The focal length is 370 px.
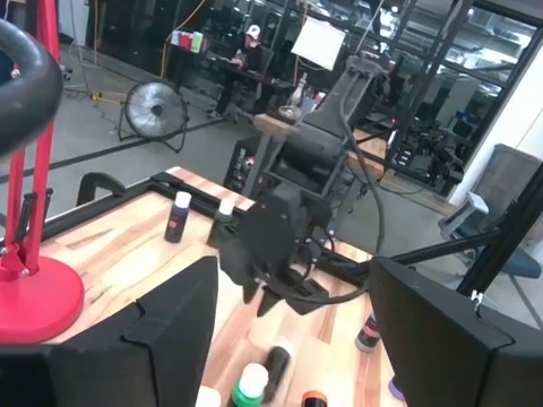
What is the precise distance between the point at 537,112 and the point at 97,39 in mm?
5235

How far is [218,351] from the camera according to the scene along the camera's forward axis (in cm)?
51.9

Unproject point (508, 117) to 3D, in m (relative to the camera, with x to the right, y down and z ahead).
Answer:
(2.368, -0.864, 3.660)

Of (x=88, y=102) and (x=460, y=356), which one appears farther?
(x=88, y=102)

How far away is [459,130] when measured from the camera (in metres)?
4.074

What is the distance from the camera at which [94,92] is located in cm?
401.0

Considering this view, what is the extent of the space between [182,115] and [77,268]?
299.4cm

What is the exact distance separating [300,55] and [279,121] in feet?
1.259

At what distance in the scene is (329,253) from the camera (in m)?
0.845

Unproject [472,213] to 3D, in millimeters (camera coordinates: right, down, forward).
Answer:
(1245, 60, 2272)

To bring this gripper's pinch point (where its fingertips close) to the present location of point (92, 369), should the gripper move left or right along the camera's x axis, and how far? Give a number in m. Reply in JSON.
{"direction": "left", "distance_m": 0.029}

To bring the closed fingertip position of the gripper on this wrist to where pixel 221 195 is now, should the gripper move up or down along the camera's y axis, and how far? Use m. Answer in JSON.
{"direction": "up", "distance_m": 0.042}

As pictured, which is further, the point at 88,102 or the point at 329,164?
the point at 88,102

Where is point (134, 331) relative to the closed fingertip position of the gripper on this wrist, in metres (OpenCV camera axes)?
(-0.032, 0.001, -0.049)

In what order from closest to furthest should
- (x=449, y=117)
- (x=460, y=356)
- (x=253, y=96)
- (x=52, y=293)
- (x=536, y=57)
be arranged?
(x=460, y=356) → (x=52, y=293) → (x=536, y=57) → (x=449, y=117) → (x=253, y=96)

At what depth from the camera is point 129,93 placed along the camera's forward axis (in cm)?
313.2

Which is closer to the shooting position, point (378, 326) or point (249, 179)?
point (378, 326)

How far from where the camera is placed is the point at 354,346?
2.052ft

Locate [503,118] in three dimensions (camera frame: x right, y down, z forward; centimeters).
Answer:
(233.6, -85.8, 368.1)

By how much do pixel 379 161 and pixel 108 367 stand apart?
2181 millimetres

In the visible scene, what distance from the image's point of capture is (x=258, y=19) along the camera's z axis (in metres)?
4.047

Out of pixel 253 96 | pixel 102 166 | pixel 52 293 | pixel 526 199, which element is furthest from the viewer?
pixel 253 96

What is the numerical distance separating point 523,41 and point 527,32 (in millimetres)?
88

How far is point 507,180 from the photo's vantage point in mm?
3046

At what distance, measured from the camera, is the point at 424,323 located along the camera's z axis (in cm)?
7.8

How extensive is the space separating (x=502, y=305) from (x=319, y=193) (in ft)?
9.691

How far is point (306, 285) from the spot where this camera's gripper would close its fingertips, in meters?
0.363
